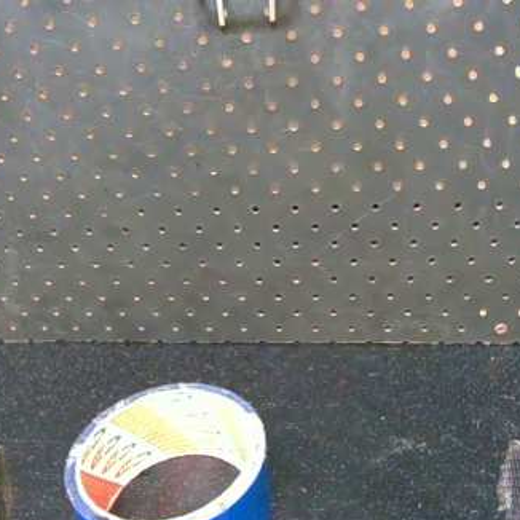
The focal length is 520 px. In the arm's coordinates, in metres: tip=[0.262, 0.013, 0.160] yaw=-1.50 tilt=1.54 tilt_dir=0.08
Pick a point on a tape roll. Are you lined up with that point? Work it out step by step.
Tape roll: at (174, 482)
Spot straight below the gripper: below the image
Gap right in the image ≈ -0.056 m
Gap up in the image ≈ 0.124 m
Image right, in the arm's axes = (cos(yaw), sin(yaw)) = (cos(-1.50), sin(-1.50)) = (0.071, -0.997)
Image up, in the arm's axes = (-sin(yaw), cos(yaw)) = (0.997, 0.071)
Move = gap right × image right + gap up × image up = -0.056 × (0.071, -0.997) + 0.124 × (0.997, 0.071) = (0.120, 0.065) m
New position = tip + move = (0.262, 0.013) + (0.120, 0.065) = (0.382, 0.078) m
Length of the move = √(0.120² + 0.065²) = 0.136 m
Lined up (within 0.02 m)? 0.136 ≥ 0.02, so no
